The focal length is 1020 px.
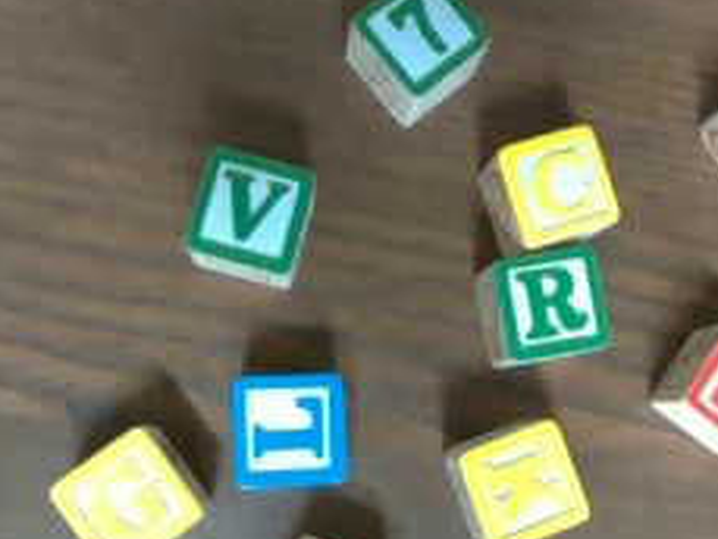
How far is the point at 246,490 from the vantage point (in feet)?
0.99

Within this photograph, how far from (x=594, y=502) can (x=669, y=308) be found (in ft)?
0.22

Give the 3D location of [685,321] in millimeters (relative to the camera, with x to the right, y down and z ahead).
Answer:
(104, 17, 319)

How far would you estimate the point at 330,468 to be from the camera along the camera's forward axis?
0.28 m

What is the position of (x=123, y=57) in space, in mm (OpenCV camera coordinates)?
(-71, -64, 320)

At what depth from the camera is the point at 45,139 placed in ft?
1.03

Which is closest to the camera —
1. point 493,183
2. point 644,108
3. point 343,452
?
point 343,452

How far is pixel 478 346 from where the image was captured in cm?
31.4

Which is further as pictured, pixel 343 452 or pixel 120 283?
pixel 120 283

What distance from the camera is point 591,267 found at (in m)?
0.29

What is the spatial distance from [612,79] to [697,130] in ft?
0.10

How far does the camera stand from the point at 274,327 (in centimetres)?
31.1

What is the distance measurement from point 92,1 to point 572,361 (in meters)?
0.18

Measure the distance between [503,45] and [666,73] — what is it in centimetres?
5.4

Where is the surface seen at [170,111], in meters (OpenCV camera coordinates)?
(-0.056, -0.048, 0.319)

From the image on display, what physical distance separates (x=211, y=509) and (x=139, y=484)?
3.6 centimetres

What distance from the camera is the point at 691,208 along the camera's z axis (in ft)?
1.06

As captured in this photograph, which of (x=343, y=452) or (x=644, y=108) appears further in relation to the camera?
(x=644, y=108)

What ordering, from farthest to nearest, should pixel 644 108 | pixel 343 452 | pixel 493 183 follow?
pixel 644 108 > pixel 493 183 > pixel 343 452

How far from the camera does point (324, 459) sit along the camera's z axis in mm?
275

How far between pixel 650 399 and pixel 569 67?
109mm

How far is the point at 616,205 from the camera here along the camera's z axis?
1.061 feet
